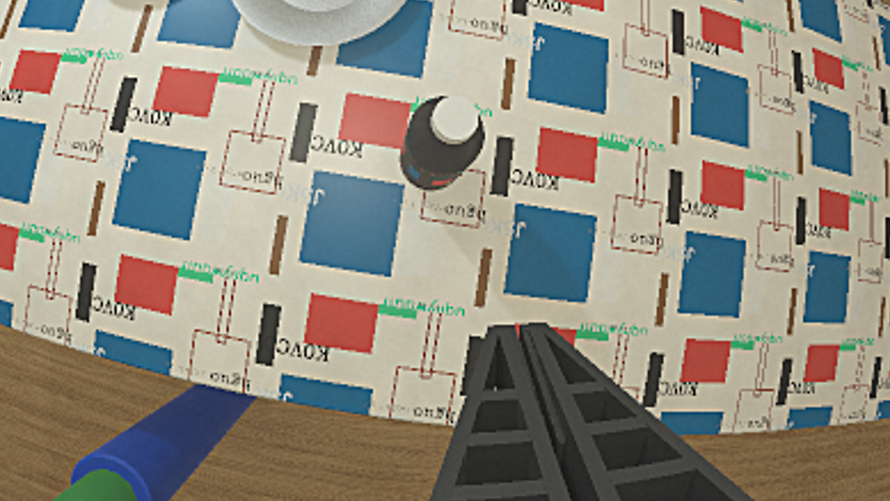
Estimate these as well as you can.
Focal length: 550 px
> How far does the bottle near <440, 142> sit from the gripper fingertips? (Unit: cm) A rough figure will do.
I'd put it at 27 cm.
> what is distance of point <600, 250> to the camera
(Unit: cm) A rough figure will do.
Roughly 50 cm from the viewpoint.
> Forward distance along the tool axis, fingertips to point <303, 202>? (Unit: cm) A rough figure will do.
About 36 cm, forward only.
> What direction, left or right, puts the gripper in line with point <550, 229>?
Looks like right.
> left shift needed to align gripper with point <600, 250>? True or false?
False.
